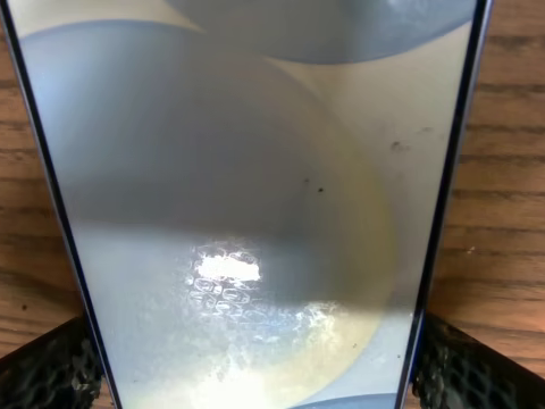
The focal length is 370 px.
1. How far is the surface at (x=109, y=351) from me, looking through this camera? In cm, please. Leave out the unit.
9.0
2. How far is the surface at (x=253, y=44) from me, looking through this camera? In cm, please. Leave out the unit.
6.0
3. How far is the surface at (x=61, y=38) from me, looking through this camera? In cm, please. Leave out the unit.
6.1
4. How far is the surface at (x=304, y=216) from me, looking through this camera? In cm, please. Leave out the unit.
7.3
5. How far is the surface at (x=220, y=91) from me, looking through this camera? In cm, please. Leave out the unit.
6.3
6. How far is the surface at (x=444, y=128) from me, looking through this camera? In cm, please. Leave out the unit.
6.6
7. The surface at (x=444, y=128) from the surface at (x=109, y=351), distance? In cm, please. Leave out the unit.
9.0
